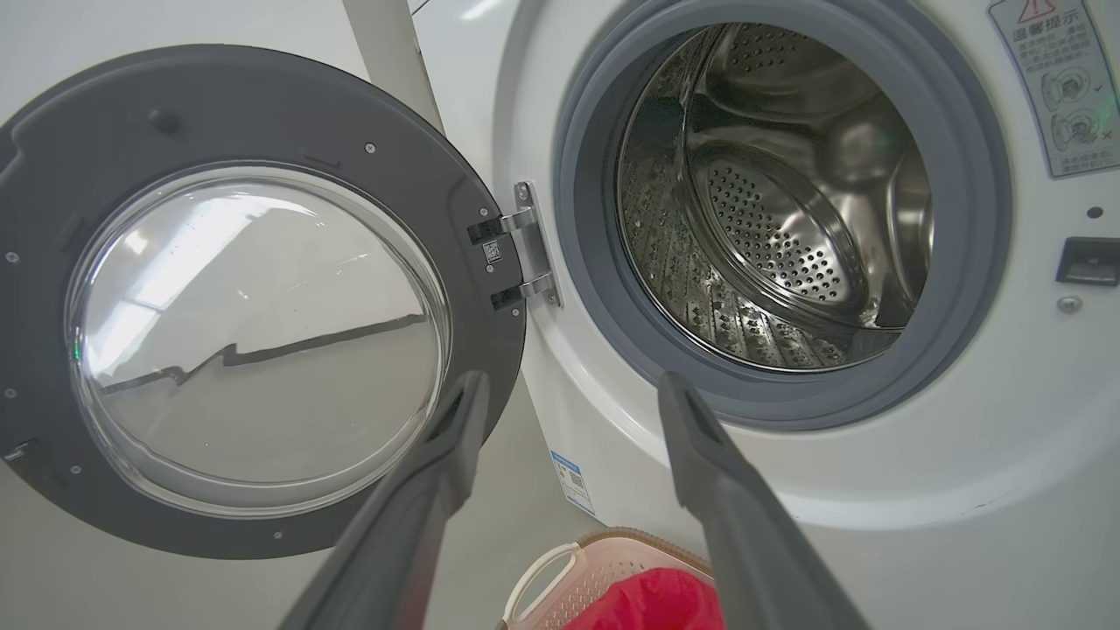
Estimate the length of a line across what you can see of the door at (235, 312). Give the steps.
True size ≈ 40.5 cm
Opposite edges: (145, 546), (331, 67)
Size in pixels = √((331 − 145)² + (546 − 67)²) = 514 px
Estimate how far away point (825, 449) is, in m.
0.316
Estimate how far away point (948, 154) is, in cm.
19.1
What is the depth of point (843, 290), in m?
0.544
